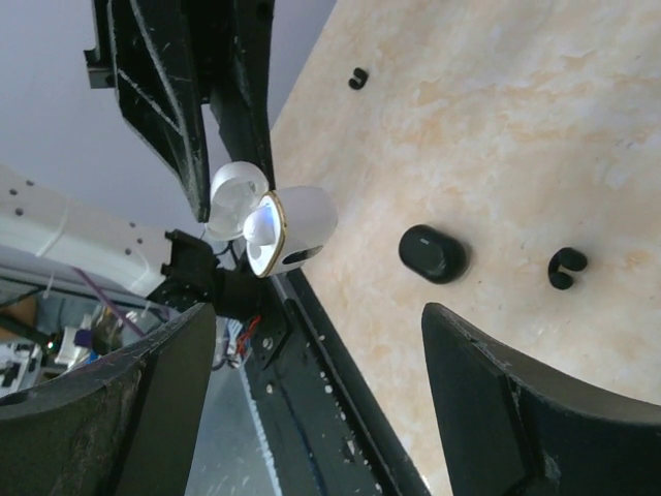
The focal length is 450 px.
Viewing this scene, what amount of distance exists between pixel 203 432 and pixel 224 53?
0.561m

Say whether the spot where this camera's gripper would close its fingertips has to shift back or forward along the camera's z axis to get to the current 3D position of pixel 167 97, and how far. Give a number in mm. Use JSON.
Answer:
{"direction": "forward", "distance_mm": 41}

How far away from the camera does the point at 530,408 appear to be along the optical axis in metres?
0.073

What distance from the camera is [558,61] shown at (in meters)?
0.331

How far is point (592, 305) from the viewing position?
265mm

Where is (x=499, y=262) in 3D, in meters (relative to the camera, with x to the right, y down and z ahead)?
(0.123, 0.011, 0.326)

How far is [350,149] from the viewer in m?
0.532

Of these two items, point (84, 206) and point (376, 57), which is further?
point (376, 57)

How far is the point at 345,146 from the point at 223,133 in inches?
13.42

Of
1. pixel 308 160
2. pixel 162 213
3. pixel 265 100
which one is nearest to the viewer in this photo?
pixel 265 100

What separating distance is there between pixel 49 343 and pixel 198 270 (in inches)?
44.79

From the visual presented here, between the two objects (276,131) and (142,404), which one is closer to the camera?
(142,404)

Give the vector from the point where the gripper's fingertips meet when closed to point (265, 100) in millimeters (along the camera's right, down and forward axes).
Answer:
(-23, -83, 39)

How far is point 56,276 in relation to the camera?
790mm

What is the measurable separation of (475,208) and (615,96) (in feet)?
0.388

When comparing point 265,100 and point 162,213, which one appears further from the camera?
point 162,213

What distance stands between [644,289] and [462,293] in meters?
0.124

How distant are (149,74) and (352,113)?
381mm

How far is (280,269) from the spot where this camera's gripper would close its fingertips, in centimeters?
5.5

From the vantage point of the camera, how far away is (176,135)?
0.647ft

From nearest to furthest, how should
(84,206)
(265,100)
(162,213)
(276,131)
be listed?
1. (265,100)
2. (84,206)
3. (276,131)
4. (162,213)

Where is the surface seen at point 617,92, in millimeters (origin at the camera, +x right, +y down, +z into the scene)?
(187, -102, 290)

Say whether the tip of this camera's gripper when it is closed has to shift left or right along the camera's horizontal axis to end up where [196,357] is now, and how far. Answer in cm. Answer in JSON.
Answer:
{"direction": "left", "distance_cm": 3.4}

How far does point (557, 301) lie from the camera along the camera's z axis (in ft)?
0.931

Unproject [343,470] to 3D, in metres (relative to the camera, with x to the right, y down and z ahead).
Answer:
(0.011, 0.197, 0.392)

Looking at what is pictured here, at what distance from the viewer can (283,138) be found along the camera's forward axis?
694 mm

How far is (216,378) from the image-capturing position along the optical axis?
0.639m
